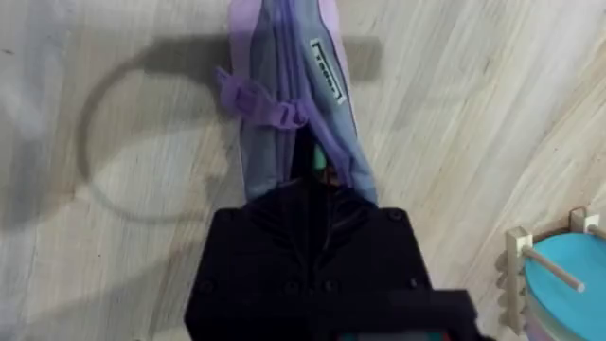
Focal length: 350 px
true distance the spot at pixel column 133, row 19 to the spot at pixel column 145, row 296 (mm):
215
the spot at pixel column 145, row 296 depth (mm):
289
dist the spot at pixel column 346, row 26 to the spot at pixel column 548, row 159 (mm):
222
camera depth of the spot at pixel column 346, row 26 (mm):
243
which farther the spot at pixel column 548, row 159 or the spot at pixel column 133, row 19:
spot at pixel column 548, row 159
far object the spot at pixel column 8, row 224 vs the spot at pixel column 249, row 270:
spot at pixel column 8, row 224
